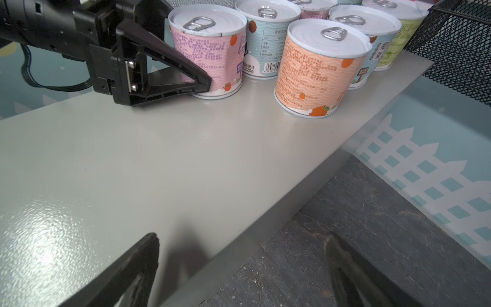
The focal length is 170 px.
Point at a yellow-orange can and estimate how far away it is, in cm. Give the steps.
Position in the image: (328, 48)
Edges: (281, 61), (353, 77)
Size in the image = √((353 - 281)² + (77 - 61)²) = 74 px
Physical size ≈ 6.6 cm
Distance from the camera = focal length × physical size / size in the image = 170 × 6.6 / 74 = 15.2 cm
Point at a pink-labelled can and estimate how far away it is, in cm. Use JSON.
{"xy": [207, 27], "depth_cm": 15.4}
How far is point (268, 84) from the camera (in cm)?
21.6
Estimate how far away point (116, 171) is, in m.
0.14
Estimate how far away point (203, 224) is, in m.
0.12
